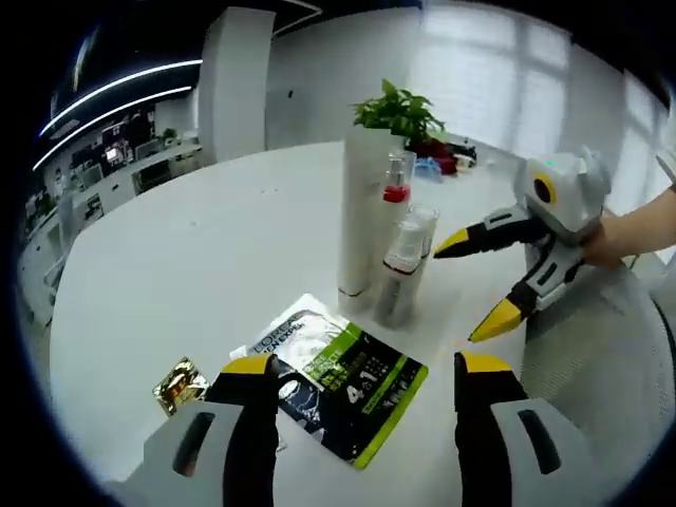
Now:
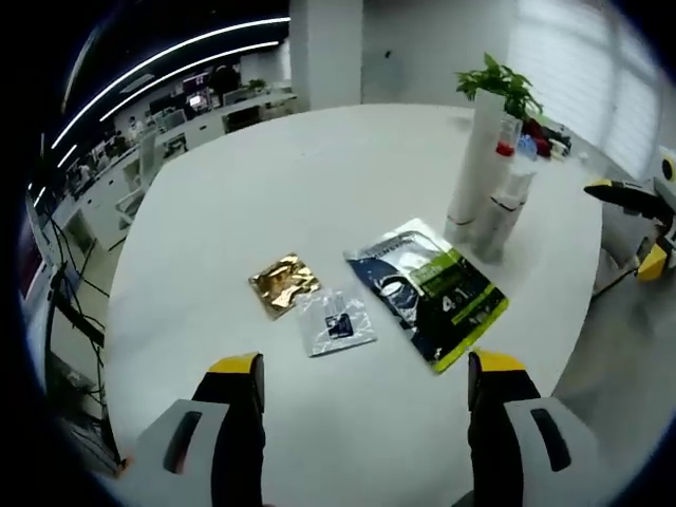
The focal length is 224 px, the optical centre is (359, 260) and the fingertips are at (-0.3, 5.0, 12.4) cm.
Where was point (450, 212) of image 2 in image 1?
[340, 284]
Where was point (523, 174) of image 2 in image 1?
[419, 228]
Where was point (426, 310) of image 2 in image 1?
[330, 406]
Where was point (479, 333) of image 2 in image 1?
[397, 415]
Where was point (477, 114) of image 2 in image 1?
[353, 164]
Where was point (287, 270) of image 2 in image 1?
[184, 379]
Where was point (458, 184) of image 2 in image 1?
[341, 252]
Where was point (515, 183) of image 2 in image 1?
[411, 239]
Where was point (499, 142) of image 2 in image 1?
[387, 187]
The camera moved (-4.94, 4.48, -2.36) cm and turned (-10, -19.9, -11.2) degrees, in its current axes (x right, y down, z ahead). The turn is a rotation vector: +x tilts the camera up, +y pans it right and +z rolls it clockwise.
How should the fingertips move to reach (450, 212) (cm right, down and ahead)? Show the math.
In image 1: (340, 284)
Lens distortion: too large to triangulate
Estimated depth ~ 24.5 cm
Right of the camera ~ 10.7 cm
Down from the camera ~ -5.6 cm
Offset = (right, down, depth) - fingertips = (10.7, -5.6, 24.5) - (-0.3, 5.0, 12.4) = (11.0, -10.6, 12.1) cm
Between the fingers? no
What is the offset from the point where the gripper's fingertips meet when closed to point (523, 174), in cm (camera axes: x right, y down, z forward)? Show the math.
In image 1: (419, 228)
Lens distortion: too large to triangulate
Estimated depth ~ 16.6 cm
Right of the camera ~ 16.2 cm
Down from the camera ~ -8.5 cm
Offset = (right, down, depth) - fingertips = (16.2, -8.5, 16.6) - (-0.3, 5.0, 12.4) = (16.5, -13.5, 4.2) cm
Between the fingers? no
